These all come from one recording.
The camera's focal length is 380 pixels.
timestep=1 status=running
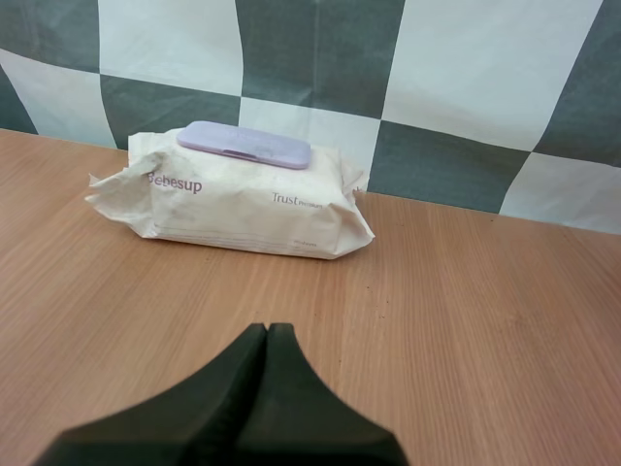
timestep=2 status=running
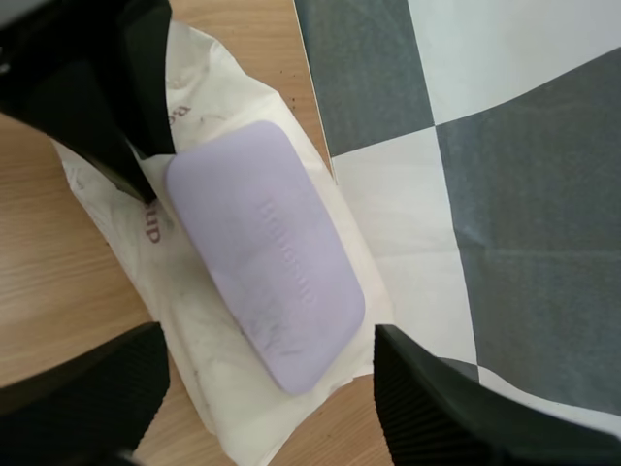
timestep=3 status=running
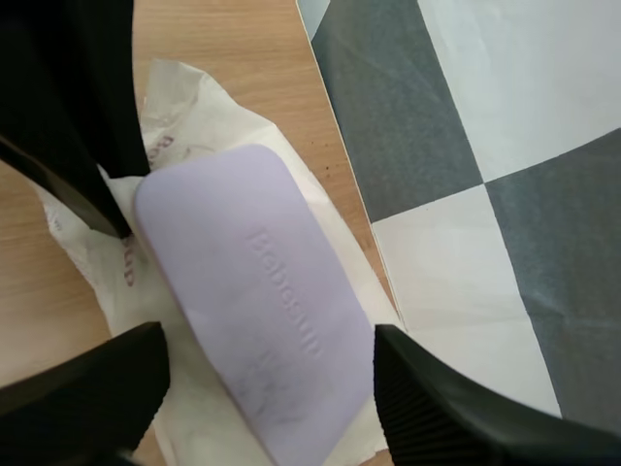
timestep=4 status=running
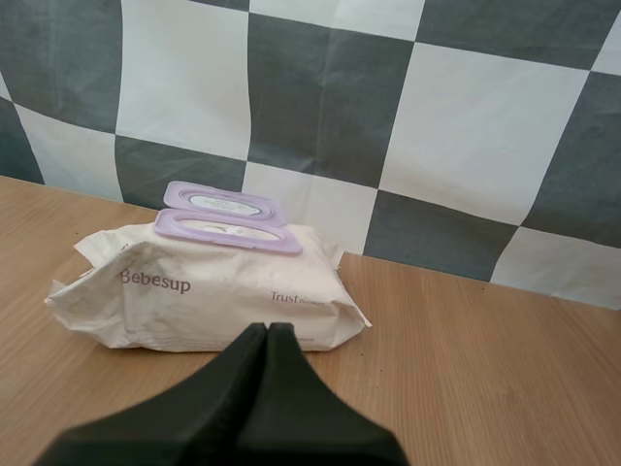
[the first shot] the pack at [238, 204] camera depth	29.6 centimetres
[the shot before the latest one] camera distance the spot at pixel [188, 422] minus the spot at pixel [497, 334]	-8.8 centimetres
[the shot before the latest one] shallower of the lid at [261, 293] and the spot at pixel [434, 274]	the lid at [261, 293]
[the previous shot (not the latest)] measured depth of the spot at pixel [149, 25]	22.0 centimetres
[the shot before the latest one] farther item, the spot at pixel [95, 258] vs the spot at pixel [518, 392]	the spot at pixel [518, 392]
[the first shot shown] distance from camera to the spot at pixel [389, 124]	40.2 centimetres
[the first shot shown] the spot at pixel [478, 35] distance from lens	33.0 centimetres
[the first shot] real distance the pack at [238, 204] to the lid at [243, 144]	5.4 centimetres
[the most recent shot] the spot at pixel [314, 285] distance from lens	28.2 centimetres
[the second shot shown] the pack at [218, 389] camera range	16.3 centimetres
